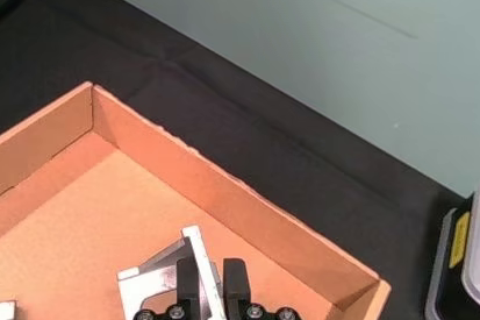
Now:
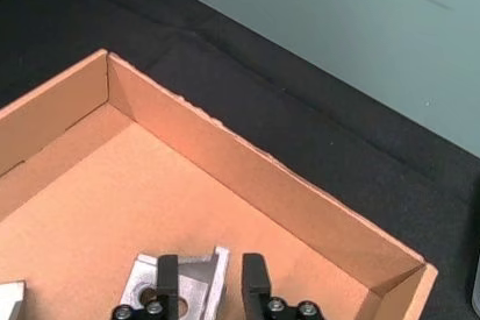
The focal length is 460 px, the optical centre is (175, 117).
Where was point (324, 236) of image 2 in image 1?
[292, 256]
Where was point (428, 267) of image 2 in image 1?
[382, 283]
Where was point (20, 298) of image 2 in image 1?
[11, 316]
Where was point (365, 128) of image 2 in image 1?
[331, 154]
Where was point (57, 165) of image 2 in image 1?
[44, 191]
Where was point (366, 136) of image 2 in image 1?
[332, 161]
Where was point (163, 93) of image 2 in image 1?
[144, 123]
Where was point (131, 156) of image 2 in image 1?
[114, 181]
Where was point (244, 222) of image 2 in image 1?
[219, 243]
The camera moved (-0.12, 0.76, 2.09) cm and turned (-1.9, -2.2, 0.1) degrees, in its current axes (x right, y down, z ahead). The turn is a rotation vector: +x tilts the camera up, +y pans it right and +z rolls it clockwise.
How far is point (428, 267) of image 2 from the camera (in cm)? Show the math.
In image 1: (382, 283)
Lens distortion: small
Corrected for the turn = (382, 283) rotated by (1.9, 2.2, -0.1) degrees = (401, 268)
Disparity in x = 401 - 428 = -27 px
Pixels from centre = 401 - 175 = 226 px
Depth = (focal length * move right - pixels from centre * move ahead) / disparity = (460 * (-0.12) - 226 * 2.09) / (-27) = (-55.2 - 472.34) / (-27) = -527.54 / (-27) = 19.5 cm
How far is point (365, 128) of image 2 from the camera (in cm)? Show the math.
In image 1: (331, 154)
Lens distortion: small
Corrected for the turn = (331, 154) rotated by (1.9, 2.2, -0.1) degrees = (351, 139)
Disparity in x = 351 - 365 = -14 px
Pixels from centre = 351 - 175 = 176 px
Depth = (focal length * move right - pixels from centre * move ahead) / disparity = (460 * (-0.12) - 176 * 2.09) / (-14) = (-55.2 - 367.84) / (-14) = -423.04 / (-14) = 30.2 cm
